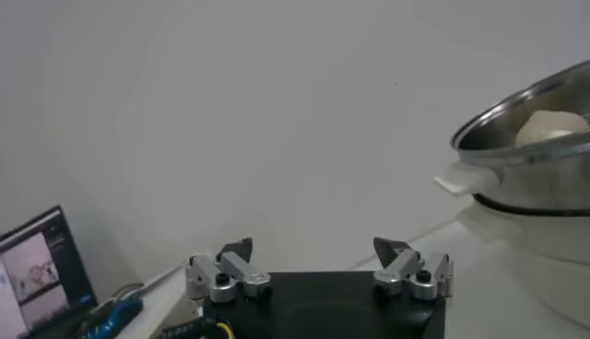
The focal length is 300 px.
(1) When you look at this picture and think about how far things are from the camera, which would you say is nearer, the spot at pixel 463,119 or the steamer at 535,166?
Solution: The steamer at 535,166.
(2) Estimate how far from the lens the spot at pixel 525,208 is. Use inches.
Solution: Approximately 11.6 in.
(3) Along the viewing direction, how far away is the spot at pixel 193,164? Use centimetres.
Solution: Approximately 70.0 cm.
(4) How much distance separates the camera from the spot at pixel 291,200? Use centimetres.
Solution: Approximately 69.1 cm.
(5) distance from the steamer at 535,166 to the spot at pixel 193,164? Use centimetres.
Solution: Approximately 62.7 cm.
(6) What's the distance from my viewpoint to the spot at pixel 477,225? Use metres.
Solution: Approximately 0.347 m.
